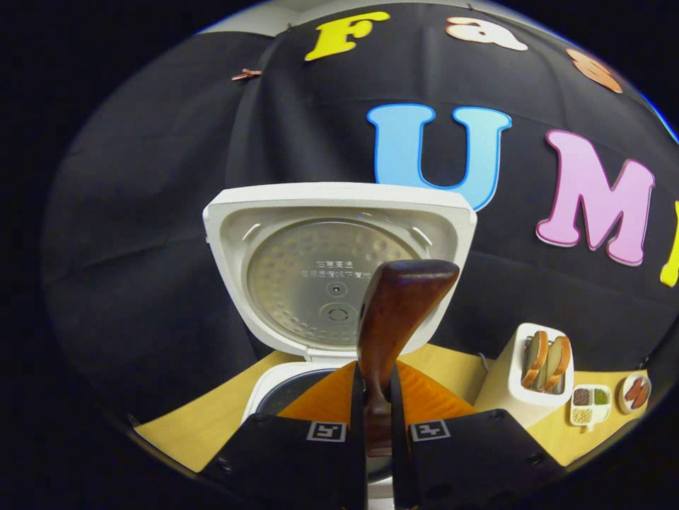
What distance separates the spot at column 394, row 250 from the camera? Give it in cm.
18.3 cm or so.
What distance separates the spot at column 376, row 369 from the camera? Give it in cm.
9.9 cm or so.
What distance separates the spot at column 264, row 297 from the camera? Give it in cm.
21.9 cm or so.
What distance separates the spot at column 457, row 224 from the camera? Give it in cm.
15.6 cm or so.
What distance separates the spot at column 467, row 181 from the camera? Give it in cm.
40.0 cm or so.
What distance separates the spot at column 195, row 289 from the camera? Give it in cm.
80.9 cm or so.
